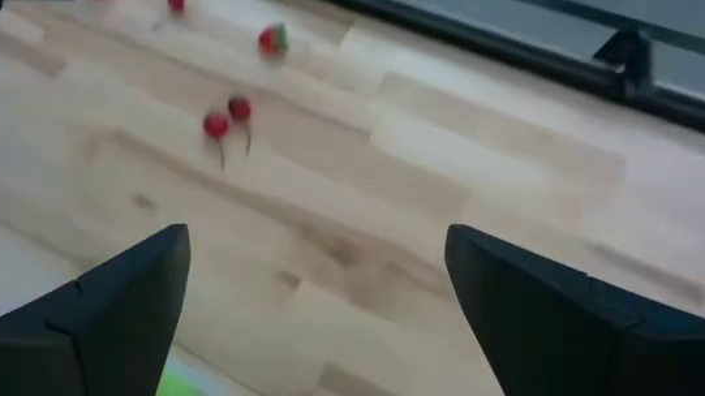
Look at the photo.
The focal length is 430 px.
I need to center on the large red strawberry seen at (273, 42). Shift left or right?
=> Left
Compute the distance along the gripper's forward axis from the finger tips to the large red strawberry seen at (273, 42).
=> 34.2 centimetres
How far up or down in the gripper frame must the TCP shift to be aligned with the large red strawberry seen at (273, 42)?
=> Up 2.6 centimetres
